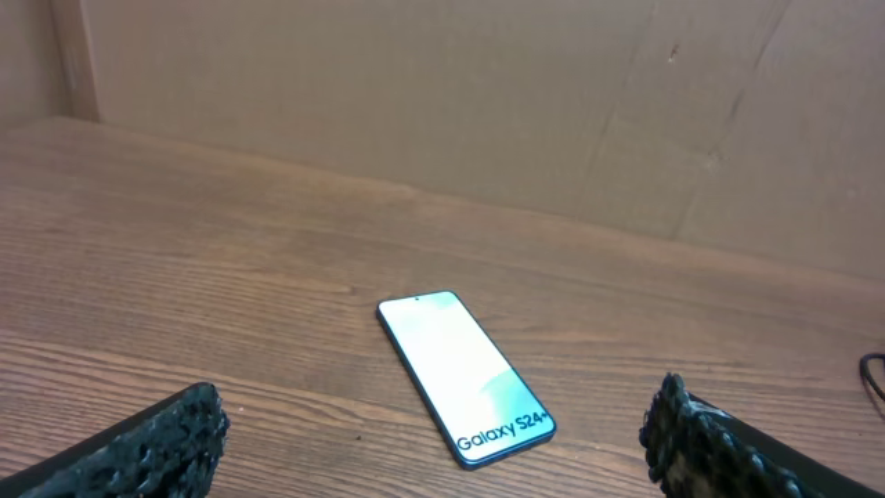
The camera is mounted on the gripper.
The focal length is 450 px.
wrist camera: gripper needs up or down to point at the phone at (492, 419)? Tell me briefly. In the picture, down.
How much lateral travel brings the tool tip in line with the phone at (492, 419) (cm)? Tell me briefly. From here, 3.2 cm to the right.
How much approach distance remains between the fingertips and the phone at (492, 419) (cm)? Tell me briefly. Still 14.3 cm.
